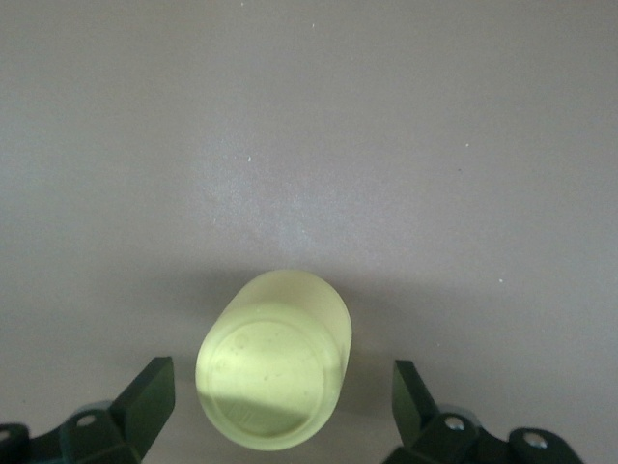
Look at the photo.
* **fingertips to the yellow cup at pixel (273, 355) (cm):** 3.0
